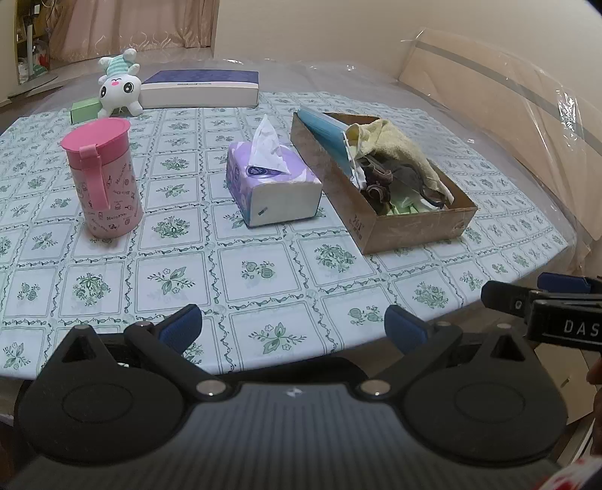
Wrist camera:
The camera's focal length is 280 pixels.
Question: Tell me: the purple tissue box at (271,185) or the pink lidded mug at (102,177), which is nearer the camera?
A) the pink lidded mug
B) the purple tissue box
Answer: A

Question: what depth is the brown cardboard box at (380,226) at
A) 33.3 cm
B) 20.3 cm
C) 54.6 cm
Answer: A

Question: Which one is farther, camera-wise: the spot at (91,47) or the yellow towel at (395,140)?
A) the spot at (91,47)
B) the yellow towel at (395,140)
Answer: A

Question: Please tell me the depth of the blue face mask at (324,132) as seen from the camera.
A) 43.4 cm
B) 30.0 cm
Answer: A

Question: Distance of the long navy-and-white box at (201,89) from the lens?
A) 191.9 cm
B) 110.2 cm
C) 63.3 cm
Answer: C

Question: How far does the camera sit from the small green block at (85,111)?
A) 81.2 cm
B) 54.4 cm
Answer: B

